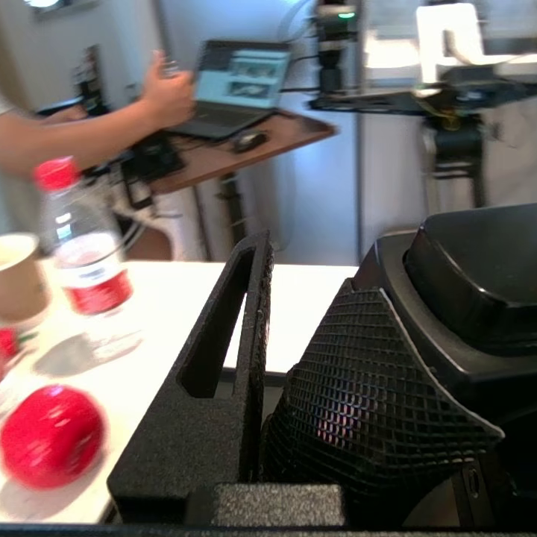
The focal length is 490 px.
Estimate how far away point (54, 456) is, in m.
0.37
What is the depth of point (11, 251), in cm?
56.1
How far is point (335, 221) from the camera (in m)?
2.10
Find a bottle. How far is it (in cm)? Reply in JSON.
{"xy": [81, 237], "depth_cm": 45.4}
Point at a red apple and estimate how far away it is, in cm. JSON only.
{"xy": [51, 433], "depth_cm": 37.2}
